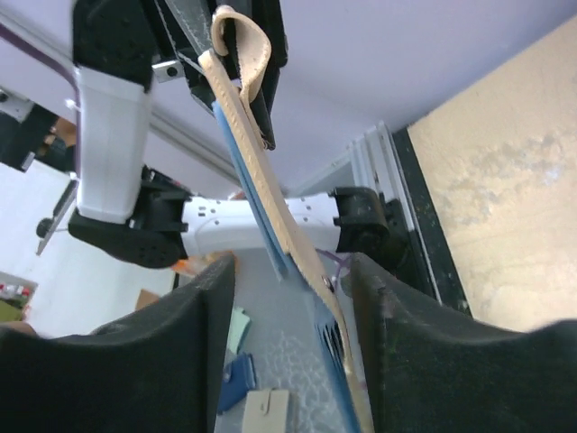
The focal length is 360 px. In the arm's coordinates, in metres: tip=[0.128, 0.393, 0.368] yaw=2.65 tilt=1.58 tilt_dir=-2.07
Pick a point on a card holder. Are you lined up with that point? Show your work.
Card holder: pixel (270, 203)
Going straight down, the gripper lands at: (544, 401)
Gap right in the picture ≈ 0.028 m, ignoring height (the point only appears left of the landing spot because of the viewpoint)
Gap up in the picture ≈ -0.009 m, ignoring height (the point only appears above the landing spot because of the viewpoint)
Picture right, in the arm's axes = (cos(yaw), sin(yaw)) = (cos(2.65), sin(2.65)) = (-0.882, 0.472)
Picture up, in the arm's axes = (-sin(yaw), cos(yaw)) = (-0.472, -0.882)
Move = gap right × picture right + gap up × picture up = 0.028 × (-0.882, 0.472) + (-0.009) × (-0.472, -0.882) = (-0.020, 0.021) m
Goal = tip + move = (0.128, 0.393) + (-0.020, 0.021) = (0.108, 0.414) m
Length of the move = √((-0.020)² + 0.021²) = 0.029 m
Lined up (within 0.02 m)? 0.029 ≥ 0.02, so no
